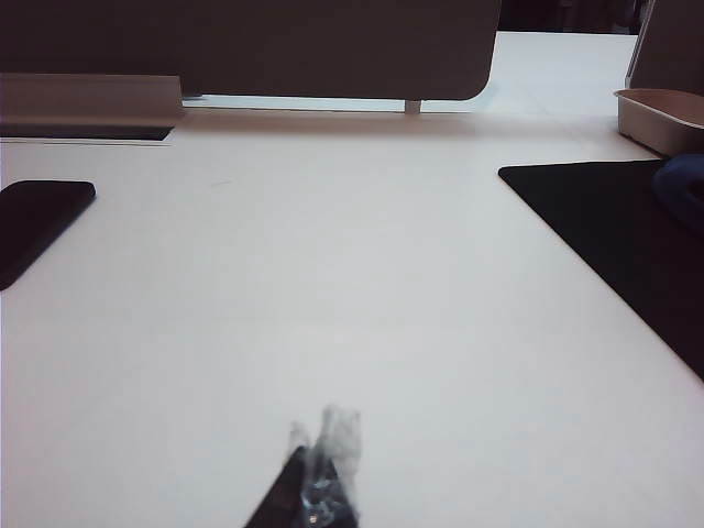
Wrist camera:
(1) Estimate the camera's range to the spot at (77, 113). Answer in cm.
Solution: Looks like 68.9cm.
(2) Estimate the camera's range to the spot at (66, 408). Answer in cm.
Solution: Looks like 27.2cm.
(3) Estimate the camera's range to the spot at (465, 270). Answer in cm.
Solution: Looks like 39.1cm.
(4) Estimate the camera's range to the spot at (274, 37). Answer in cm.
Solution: Looks like 66.3cm.
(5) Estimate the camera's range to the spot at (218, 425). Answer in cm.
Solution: Looks like 26.5cm.
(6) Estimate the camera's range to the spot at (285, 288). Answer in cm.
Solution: Looks like 36.8cm.
